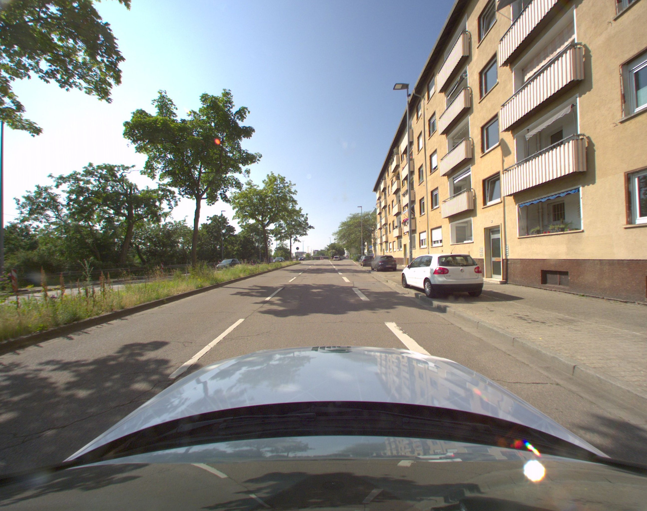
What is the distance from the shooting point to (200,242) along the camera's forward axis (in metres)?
39.4

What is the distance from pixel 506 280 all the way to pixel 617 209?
15.9ft

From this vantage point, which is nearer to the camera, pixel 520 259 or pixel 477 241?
pixel 520 259

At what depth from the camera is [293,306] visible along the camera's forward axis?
7.26 metres

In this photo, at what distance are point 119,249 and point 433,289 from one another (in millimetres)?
30019

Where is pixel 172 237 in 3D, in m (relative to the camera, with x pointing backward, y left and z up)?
(-32.56, 20.96, 2.20)

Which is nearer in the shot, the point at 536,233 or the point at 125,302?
the point at 125,302

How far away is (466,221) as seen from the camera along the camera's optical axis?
52.4ft

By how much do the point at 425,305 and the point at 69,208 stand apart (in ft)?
87.2

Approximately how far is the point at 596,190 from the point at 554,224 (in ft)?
5.02

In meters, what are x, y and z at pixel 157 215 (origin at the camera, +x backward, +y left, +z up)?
(-24.96, 17.54, 3.90)

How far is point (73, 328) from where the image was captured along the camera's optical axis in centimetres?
499

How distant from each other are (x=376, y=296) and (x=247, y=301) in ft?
15.3

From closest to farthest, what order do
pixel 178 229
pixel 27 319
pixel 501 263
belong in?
pixel 27 319 < pixel 501 263 < pixel 178 229

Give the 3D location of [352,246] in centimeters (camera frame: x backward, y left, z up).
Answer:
(-7115, -726, 206)

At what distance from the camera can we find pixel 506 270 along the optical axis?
10752mm

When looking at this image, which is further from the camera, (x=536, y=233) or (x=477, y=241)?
(x=477, y=241)

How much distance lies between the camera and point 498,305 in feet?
21.4

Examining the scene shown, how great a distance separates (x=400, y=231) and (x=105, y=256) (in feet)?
101

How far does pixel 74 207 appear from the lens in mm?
19098

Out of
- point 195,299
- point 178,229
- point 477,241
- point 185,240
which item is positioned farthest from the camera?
point 185,240

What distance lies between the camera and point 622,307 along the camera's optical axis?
5.87 metres

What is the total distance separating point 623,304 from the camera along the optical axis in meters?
6.12
